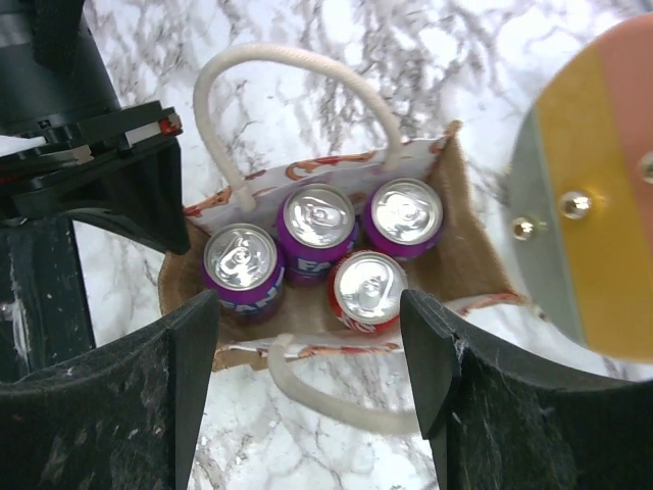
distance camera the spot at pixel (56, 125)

0.177 m

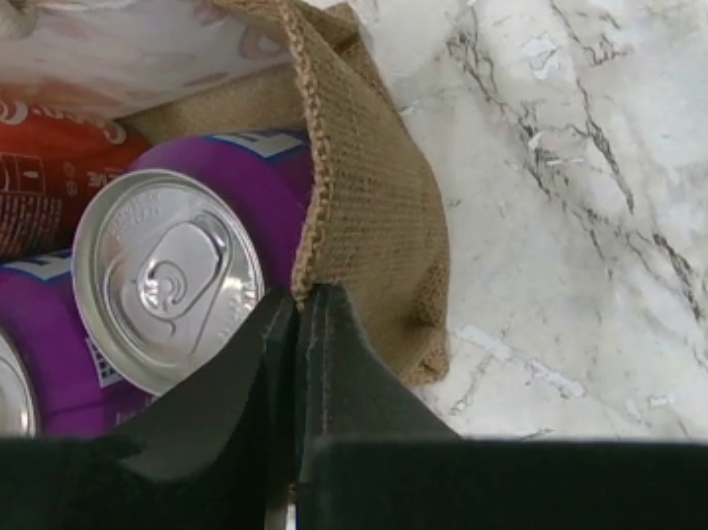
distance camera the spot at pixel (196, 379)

0.098 m

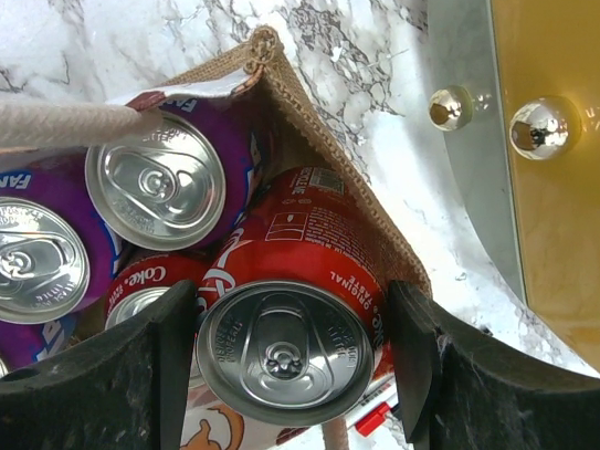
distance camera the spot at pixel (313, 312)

0.121 m

